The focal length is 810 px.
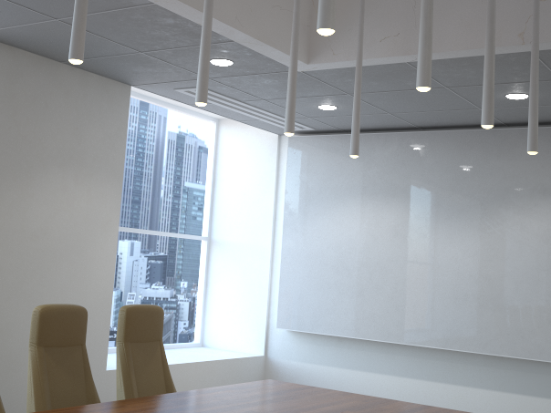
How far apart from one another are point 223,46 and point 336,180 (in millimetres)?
3852

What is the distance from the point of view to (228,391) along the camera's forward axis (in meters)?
5.45

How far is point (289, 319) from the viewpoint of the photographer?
10.2 m

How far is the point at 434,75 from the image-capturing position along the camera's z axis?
7.12 metres

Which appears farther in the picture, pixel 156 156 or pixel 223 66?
pixel 156 156

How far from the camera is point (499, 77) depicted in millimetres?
7059

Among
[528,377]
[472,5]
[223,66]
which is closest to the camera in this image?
[472,5]

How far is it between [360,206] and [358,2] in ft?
11.7

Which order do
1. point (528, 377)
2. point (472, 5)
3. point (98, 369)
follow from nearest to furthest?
1. point (472, 5)
2. point (98, 369)
3. point (528, 377)

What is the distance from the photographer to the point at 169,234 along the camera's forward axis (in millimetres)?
10434

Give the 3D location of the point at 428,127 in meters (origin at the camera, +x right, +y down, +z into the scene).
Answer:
(1.79, -0.94, 9.60)

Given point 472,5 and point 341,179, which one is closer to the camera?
point 472,5

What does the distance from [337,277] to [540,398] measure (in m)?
2.60

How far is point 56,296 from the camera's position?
7451mm

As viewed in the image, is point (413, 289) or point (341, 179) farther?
point (341, 179)

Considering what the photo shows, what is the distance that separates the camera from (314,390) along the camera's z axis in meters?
5.81

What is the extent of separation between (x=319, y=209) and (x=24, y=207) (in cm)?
415

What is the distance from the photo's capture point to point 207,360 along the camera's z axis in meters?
9.55

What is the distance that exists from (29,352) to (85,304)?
2858 millimetres

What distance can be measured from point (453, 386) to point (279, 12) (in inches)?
194

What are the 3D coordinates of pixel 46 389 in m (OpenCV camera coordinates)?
(-1.38, 1.11, 4.88)

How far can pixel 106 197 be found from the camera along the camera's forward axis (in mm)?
7995

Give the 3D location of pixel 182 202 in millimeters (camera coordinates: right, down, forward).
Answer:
(-1234, -50, 10726)
